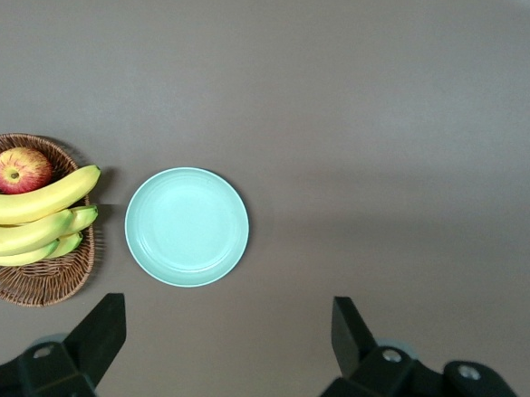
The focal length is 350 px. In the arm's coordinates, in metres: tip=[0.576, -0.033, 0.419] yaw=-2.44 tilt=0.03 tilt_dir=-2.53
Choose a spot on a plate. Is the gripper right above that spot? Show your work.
Plate: pixel (187, 221)
Going straight down, the gripper lands at: (238, 200)
Offset right in the picture ≈ -0.084 m
Offset up in the picture ≈ -0.035 m
Picture right, in the arm's axes = (cos(yaw), sin(yaw)) = (cos(-2.44), sin(-2.44)) = (-0.764, -0.645)
Picture up, in the arm's axes = (-sin(yaw), cos(yaw)) = (0.645, -0.764)
Move = offset right * picture right + offset up * picture up = -0.084 * (-0.764, -0.645) + (-0.035) * (0.645, -0.764) = (0.042, 0.081) m
Goal = tip + move = (0.576, -0.033) + (0.042, 0.081) = (0.618, 0.048) m
Distance to move = sqrt(0.042^2 + 0.081^2) = 0.091 m
Lined up (within 0.02 m)? 0.091 >= 0.02, so no
